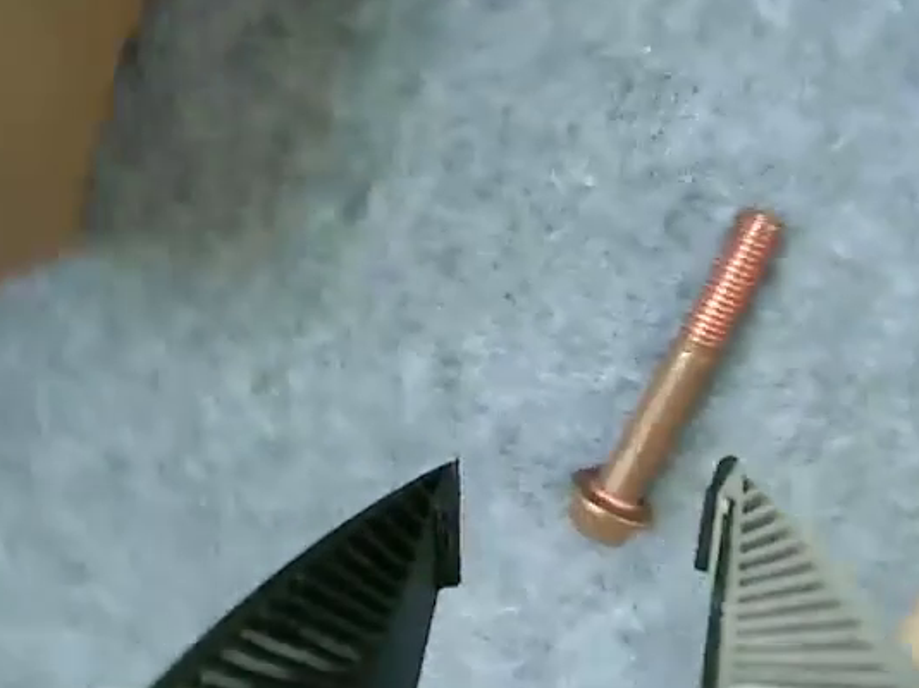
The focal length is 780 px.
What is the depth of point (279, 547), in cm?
18.4
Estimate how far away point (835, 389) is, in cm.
16.5
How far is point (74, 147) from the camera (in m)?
0.14
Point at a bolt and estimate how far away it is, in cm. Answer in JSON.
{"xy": [694, 353], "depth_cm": 15.8}
